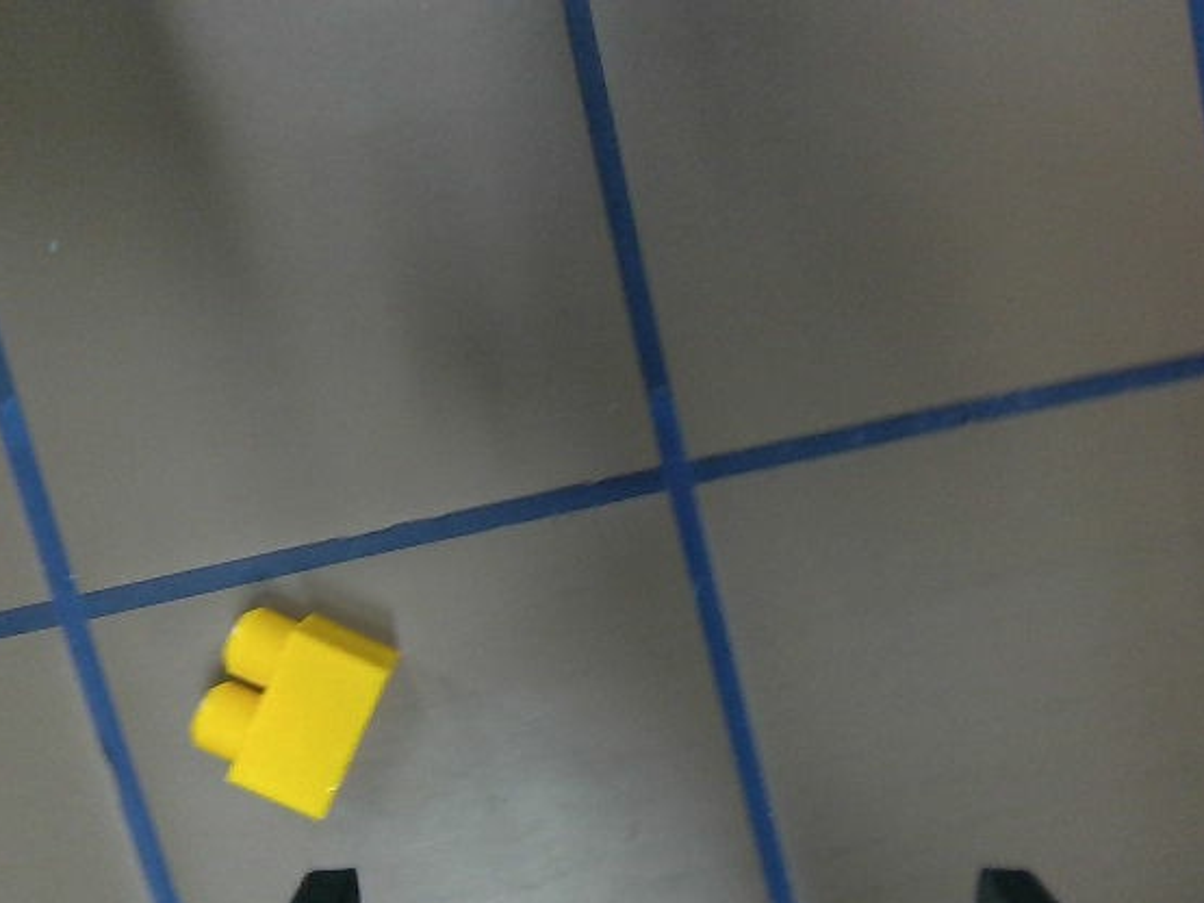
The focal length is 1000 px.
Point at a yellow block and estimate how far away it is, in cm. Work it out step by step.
Position in the image: (289, 721)
Opposite edges: (249, 788), (327, 619)
Apparent size = sqrt((327 - 249)^2 + (788 - 619)^2) = 186 px
Real size: about 6.7 cm
Distance = focal length * real size / apparent size = 1000 * 6.7 / 186 = 36.0 cm
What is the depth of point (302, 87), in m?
0.35
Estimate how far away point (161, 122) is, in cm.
35.4
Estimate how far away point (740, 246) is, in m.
0.37
